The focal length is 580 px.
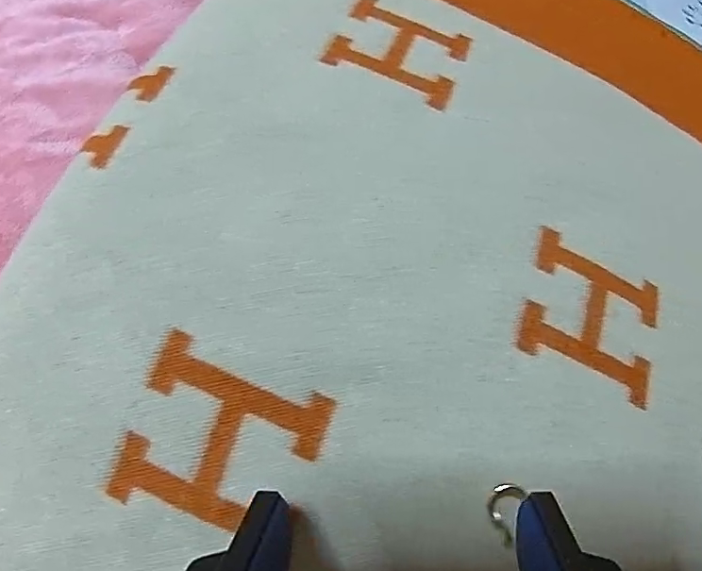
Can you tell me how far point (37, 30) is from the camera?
1.138 ft

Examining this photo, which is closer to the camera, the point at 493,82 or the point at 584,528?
the point at 584,528

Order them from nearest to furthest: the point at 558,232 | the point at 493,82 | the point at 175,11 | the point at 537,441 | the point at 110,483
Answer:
1. the point at 110,483
2. the point at 537,441
3. the point at 558,232
4. the point at 493,82
5. the point at 175,11

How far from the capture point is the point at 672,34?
0.804 ft

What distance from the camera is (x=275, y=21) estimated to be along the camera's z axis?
0.195 metres

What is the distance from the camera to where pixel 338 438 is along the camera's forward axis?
138 mm

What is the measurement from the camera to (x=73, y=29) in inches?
13.85

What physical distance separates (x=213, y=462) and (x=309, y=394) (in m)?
0.029

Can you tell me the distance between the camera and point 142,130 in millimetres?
167

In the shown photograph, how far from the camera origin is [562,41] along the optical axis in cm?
21.9

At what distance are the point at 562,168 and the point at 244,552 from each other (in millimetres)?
157

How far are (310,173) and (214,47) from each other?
0.063 metres

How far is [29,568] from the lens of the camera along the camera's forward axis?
0.112 m

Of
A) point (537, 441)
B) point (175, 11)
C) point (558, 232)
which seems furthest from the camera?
point (175, 11)

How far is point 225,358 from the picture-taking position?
14.2cm

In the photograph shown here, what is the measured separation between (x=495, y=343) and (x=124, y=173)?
4.62 inches

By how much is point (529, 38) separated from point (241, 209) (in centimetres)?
14.2

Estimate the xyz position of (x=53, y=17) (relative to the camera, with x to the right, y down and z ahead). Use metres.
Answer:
(-0.218, -0.201, 0.353)

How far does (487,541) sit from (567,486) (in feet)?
0.091

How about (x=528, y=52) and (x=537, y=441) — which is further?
(x=528, y=52)

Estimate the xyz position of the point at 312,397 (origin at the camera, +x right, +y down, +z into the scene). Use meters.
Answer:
(-0.010, 0.027, 0.141)

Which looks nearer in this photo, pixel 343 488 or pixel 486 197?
pixel 343 488

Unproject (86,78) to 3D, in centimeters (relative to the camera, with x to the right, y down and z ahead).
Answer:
(-17.4, -13.9, 33.7)
